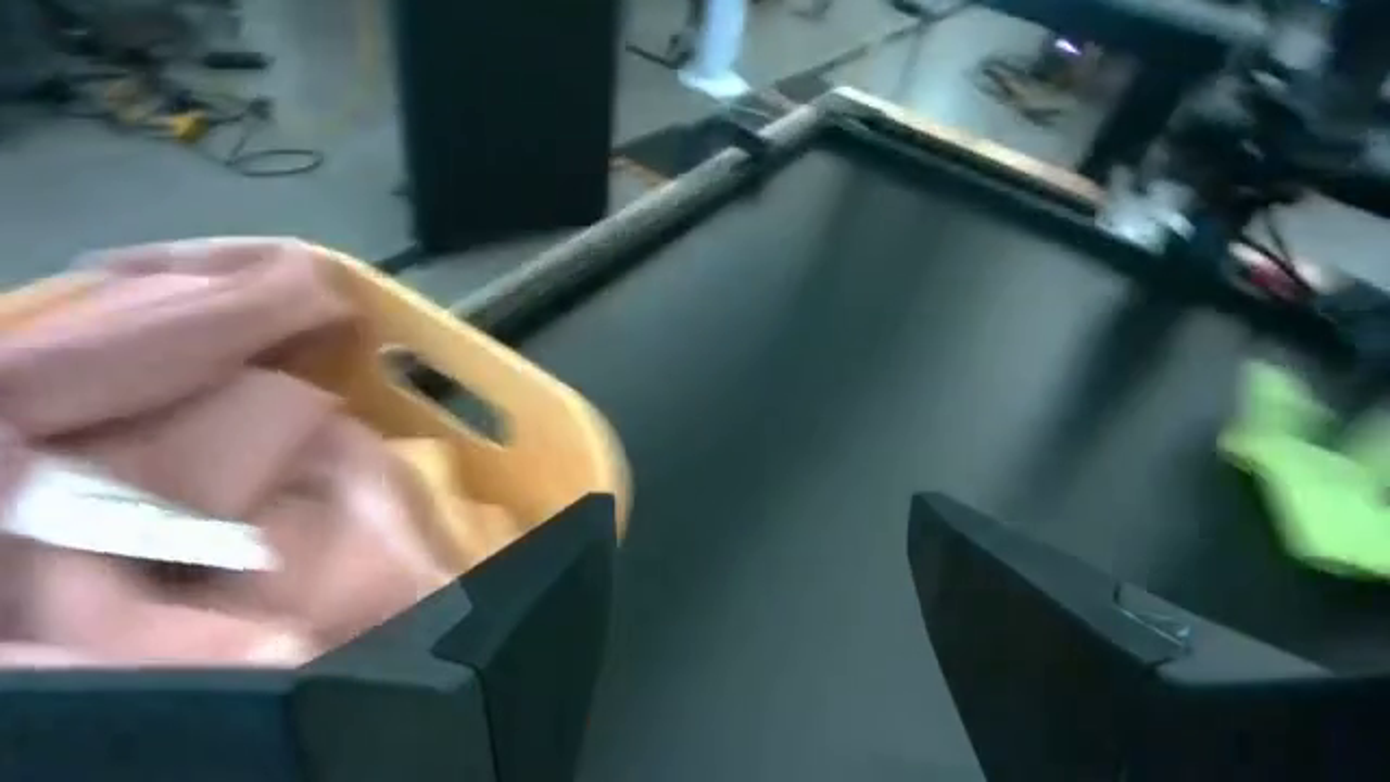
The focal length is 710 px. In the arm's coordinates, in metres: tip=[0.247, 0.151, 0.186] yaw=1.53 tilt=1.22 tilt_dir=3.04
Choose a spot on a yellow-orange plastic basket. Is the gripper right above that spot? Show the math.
Yellow-orange plastic basket: at (533, 435)
Where the gripper would land: below the picture
Offset right in the picture ≈ -0.052 m
Offset up in the picture ≈ 0.094 m
Picture right, in the arm's axes = (cos(yaw), sin(yaw)) = (cos(1.53), sin(1.53)) = (0.041, 0.999)
Picture up, in the arm's axes = (-sin(yaw), cos(yaw)) = (-0.999, 0.041)
Move = offset right × picture right + offset up × picture up = -0.052 × (0.041, 0.999) + 0.094 × (-0.999, 0.041) = (-0.096, -0.048) m
Target = tip + move = (0.247, 0.151) + (-0.096, -0.048) = (0.151, 0.103) m
Length of the move = √((-0.096)² + (-0.048)²) = 0.107 m
Lined up (within 0.02 m)? 0.107 ≥ 0.02, so no
